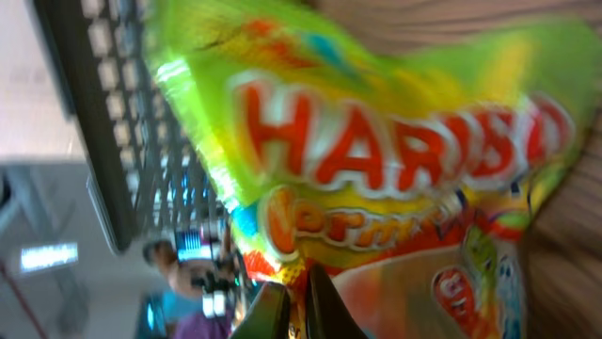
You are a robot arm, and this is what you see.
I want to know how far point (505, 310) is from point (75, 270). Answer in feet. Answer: Roughly 13 feet.
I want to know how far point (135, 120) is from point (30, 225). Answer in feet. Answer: Roughly 11 feet.
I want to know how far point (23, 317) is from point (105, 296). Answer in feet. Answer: Roughly 2 feet.
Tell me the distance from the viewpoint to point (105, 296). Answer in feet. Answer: Close to 11 feet.
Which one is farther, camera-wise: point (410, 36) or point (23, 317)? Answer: That would be point (23, 317).
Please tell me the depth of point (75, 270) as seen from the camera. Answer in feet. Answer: 10 feet or so.
